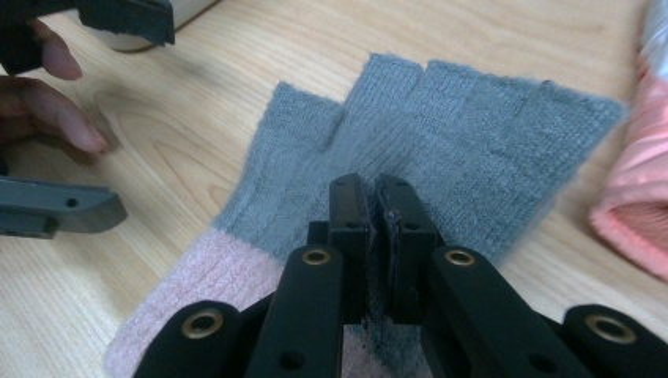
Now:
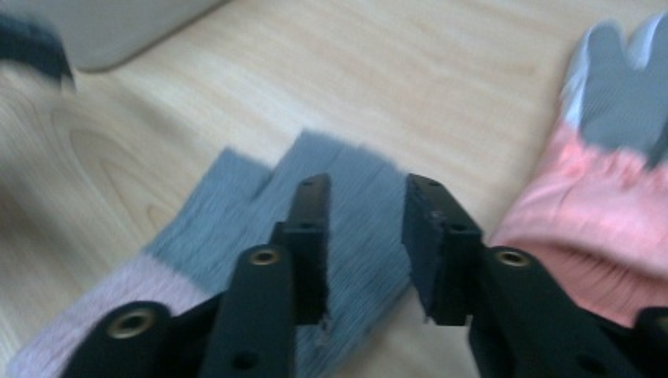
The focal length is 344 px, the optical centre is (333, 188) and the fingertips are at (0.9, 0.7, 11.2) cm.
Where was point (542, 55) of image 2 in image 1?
[611, 13]
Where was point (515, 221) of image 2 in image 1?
[627, 184]
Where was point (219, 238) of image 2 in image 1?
[297, 199]
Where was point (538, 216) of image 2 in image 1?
[655, 177]
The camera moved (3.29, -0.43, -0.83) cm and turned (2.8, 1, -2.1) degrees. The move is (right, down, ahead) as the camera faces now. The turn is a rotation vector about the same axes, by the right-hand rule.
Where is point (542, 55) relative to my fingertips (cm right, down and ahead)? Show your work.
In image 1: (611, 13)
Lens distortion: small
With the camera's turn undone = (611, 13) rotated by (-2.8, -1, 2.1) degrees = (601, 46)
Parallax in x = 601 − 542 = 59 px
Pixels from centre = 601 − 333 = 268 px
Depth = (focal length × move right − pixels from centre × move ahead) / parallax = (344 × 3.29 − 268 × (-0.83)) / 59 = (1131.76 − (-222.44)) / 59 = 1354.2 / 59 = 23.0 cm
Right of the camera ≈ 14.2 cm
Down from the camera ≈ -8.9 cm
Offset = (right, down, depth) − fingertips = (14.2, -8.9, 23.0) − (0.9, 0.7, 11.2) = (13.3, -9.6, 11.8) cm
If I closed now, would that point be between the fingertips? no
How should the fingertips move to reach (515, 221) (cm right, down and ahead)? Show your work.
In image 1: (627, 184)
Lens distortion: small
With the camera's turn undone = (627, 184) rotated by (-2.8, -1, 2.1) degrees = (617, 211)
Parallax in x = 617 − 515 = 102 px
Pixels from centre = 617 − 333 = 284 px
Depth = (focal length × move right − pixels from centre × move ahead) / parallax = (344 × 3.29 − 284 × (-0.83)) / 102 = (1131.76 − (-235.72)) / 102 = 1367.48 / 102 = 13.4 cm
Right of the camera = (x − centre x) × depth / focal length = (515 − 333) × 13.4 / 344 = 7.1 cm
Down from the camera = (y − centre y) × depth / focal length = (221 − 188) × 13.4 / 344 = 1.3 cm
Offset = (right, down, depth) − fingertips = (7.1, 1.3, 13.4) − (0.9, 0.7, 11.2) = (6.2, 0.6, 2.2) cm
If I closed now, would that point be between the fingertips? no
